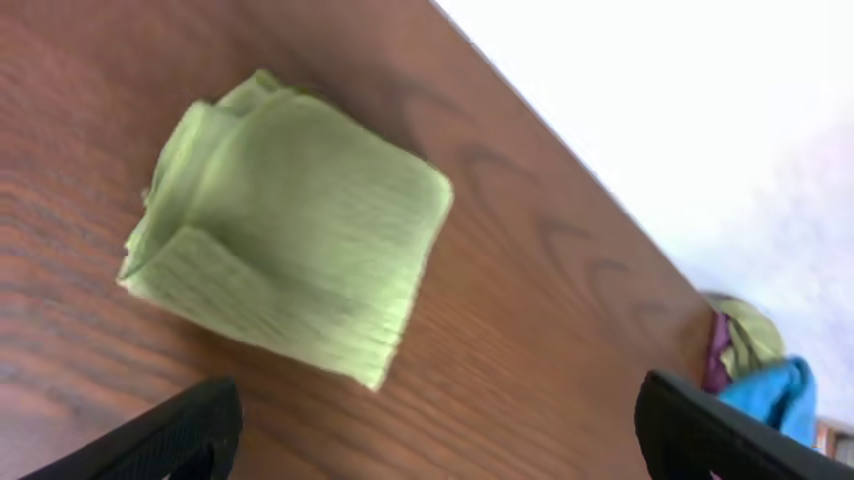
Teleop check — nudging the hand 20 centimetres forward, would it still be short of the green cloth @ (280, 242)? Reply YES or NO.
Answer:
NO
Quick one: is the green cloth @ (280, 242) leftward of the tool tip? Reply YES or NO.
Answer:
YES
